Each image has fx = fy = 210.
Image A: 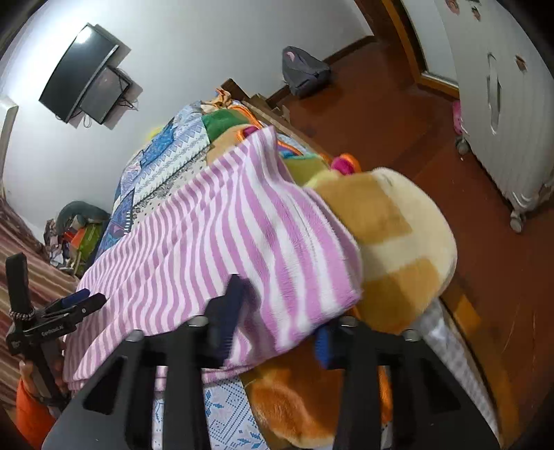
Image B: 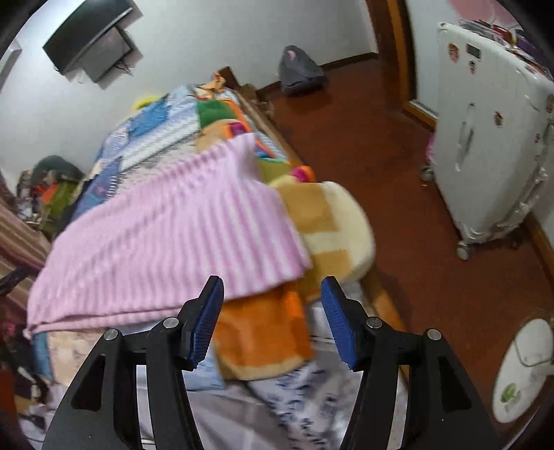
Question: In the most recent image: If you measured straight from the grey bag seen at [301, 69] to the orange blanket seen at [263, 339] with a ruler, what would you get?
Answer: Approximately 161.9 centimetres

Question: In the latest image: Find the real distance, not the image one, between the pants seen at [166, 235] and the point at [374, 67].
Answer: Approximately 208.0 centimetres

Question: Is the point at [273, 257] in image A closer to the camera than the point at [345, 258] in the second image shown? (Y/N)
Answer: Y

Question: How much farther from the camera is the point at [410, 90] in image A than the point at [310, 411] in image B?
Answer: 60.0 centimetres

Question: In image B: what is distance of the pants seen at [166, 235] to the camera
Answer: Approximately 24.2 centimetres

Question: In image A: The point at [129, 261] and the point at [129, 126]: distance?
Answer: Approximately 161.3 centimetres

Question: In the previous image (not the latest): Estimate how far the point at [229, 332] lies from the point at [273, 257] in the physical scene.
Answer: Approximately 4.9 centimetres

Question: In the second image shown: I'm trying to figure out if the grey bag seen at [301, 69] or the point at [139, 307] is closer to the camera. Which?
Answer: The point at [139, 307]

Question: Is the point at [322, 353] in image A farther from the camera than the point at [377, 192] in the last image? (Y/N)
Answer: N

